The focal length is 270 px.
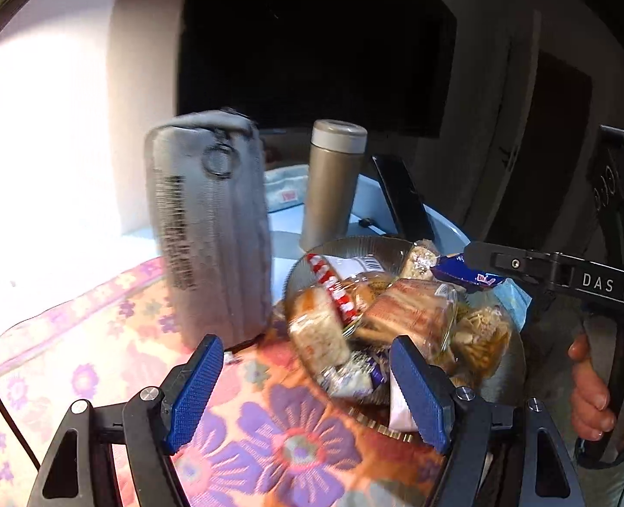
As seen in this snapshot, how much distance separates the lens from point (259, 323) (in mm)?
240

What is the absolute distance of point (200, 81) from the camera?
27.3 centimetres

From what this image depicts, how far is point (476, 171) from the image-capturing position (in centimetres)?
167.3

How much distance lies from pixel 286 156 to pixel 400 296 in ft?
1.499

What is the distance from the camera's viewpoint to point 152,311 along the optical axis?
266 mm

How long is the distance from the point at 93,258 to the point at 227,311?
321 millimetres

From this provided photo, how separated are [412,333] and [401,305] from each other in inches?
1.15

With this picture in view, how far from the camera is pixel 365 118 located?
1.779ft

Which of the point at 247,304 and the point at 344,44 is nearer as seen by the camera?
the point at 247,304

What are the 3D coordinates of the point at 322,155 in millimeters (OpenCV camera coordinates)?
(14, -122, 316)

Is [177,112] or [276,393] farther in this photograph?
[177,112]

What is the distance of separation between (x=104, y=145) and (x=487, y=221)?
5.610 feet

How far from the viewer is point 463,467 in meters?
0.040

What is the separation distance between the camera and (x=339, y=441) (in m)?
0.184

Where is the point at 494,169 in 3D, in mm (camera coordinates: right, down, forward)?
(1160, -549, 1348)

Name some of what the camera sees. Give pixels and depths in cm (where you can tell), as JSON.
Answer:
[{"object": "noodle-like snack", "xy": [483, 331], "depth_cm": 21.0}, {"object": "ribbed glass bowl", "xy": [513, 361]}, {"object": "red-and-white striped packet", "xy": [336, 292], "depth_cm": 24.1}, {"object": "blue snack packet", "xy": [470, 276], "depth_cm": 23.3}, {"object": "metallic flask", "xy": [331, 183], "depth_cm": 33.5}, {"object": "grey zipped pouch", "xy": [210, 231], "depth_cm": 17.7}]

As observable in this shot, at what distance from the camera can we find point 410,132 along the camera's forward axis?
0.707 metres

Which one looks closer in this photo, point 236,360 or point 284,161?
point 236,360
